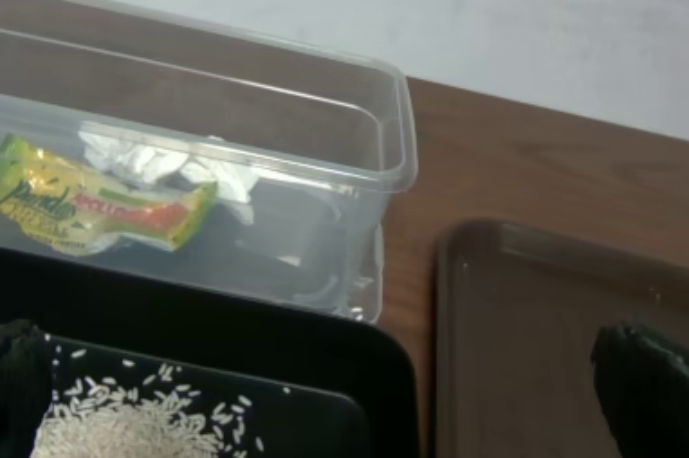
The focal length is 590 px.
What's the along-axis gap between the gripper tips and the yellow-green snack wrapper? Measure in cm. Number only. 17
My fingers vs the yellow-green snack wrapper: how far apart, left to right? Measure in cm. left by 12
